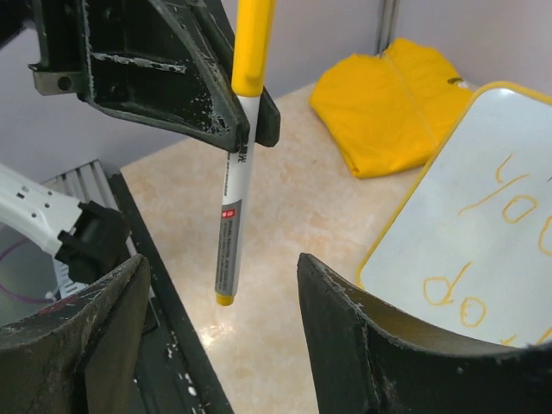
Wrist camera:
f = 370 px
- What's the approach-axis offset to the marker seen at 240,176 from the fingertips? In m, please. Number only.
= 0.021
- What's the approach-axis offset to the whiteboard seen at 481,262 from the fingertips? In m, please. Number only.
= 0.118
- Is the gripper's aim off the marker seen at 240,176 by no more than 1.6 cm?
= Nope
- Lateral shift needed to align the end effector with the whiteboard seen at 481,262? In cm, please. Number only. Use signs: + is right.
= 25.3
